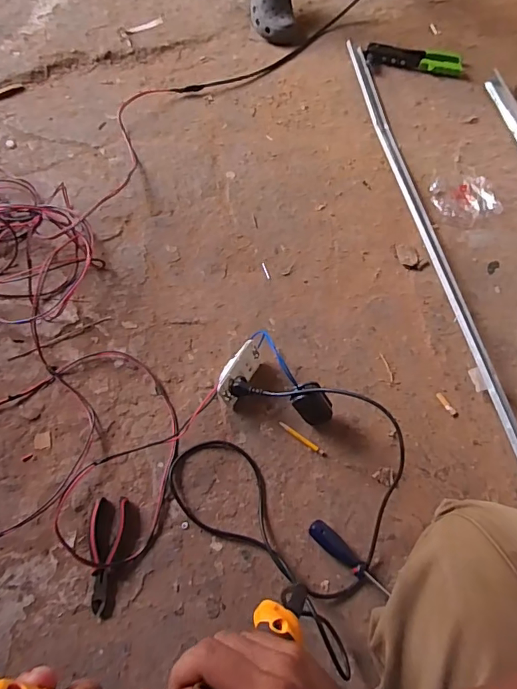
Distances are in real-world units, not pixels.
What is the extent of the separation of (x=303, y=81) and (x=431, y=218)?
532mm

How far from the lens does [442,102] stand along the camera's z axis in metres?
1.16

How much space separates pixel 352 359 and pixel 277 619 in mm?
584

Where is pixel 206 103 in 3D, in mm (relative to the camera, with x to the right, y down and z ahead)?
(-129, -603, 1157)

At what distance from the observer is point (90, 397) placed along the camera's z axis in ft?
2.66

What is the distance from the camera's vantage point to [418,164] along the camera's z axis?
1.06 m

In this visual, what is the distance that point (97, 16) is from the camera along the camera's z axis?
1285mm

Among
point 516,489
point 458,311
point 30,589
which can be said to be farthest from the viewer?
point 458,311

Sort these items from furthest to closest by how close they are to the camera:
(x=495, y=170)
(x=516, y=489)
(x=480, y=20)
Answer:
(x=480, y=20) → (x=495, y=170) → (x=516, y=489)

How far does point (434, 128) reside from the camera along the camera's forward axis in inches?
43.94

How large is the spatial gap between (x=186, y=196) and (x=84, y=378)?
45.3 centimetres

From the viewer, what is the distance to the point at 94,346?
85.9 cm

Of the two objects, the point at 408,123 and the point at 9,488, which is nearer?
the point at 9,488

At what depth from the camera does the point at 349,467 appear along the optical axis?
0.78m

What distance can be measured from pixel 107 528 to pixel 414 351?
61.2 cm

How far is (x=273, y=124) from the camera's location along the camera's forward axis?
113.4 cm

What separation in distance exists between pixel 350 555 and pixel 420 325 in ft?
1.44

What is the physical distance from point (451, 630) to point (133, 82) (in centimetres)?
131.3

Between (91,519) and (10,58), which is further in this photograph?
(10,58)

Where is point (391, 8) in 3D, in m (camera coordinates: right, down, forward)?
(0.381, -0.963, 1.326)

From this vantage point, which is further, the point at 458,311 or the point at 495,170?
the point at 495,170

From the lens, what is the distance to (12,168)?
3.346 ft

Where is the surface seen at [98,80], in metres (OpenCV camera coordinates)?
(-0.414, -0.682, 1.193)
